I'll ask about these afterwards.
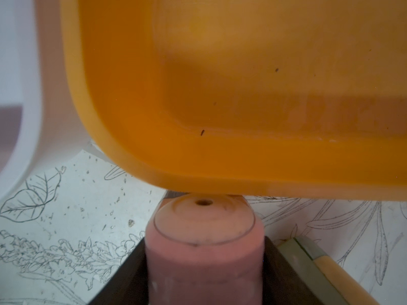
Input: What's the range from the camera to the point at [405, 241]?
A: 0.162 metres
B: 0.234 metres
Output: A
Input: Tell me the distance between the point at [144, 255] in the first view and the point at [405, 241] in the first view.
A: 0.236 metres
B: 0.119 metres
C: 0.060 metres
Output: A
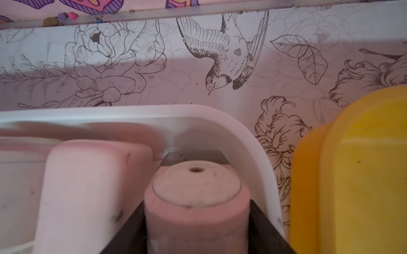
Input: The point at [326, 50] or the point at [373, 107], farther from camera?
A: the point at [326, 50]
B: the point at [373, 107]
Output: A
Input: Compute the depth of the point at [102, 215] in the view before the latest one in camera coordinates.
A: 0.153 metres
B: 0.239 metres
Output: A
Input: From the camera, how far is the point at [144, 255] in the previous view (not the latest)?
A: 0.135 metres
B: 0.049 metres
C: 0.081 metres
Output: C
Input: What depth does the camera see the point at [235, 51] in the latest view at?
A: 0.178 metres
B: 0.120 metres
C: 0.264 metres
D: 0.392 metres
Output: A
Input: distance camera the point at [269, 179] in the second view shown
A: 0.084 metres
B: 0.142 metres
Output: A
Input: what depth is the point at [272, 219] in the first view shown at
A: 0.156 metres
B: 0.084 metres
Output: A
